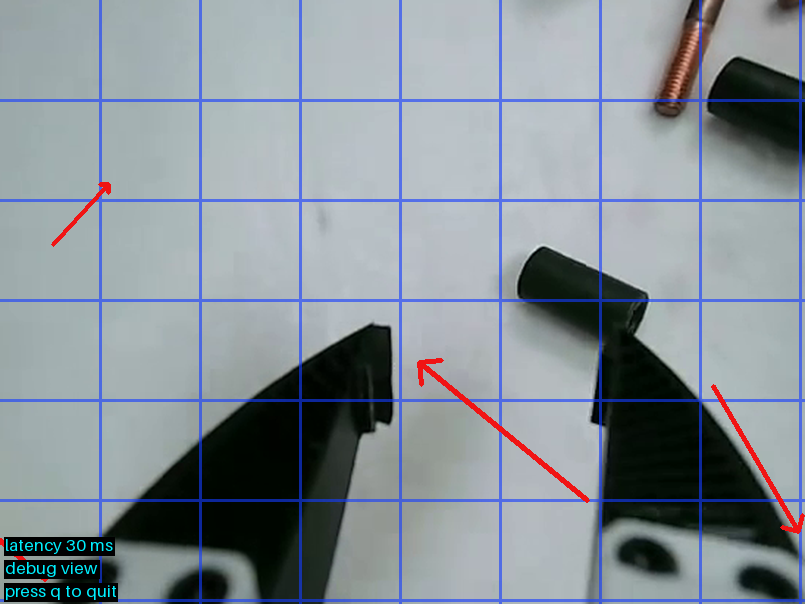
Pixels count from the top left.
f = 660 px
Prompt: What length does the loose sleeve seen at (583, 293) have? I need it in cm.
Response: around 3.5 centimeters

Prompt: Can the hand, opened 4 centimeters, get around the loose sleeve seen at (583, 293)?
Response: yes

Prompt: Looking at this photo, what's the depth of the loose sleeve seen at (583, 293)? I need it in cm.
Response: around 18.3 centimeters

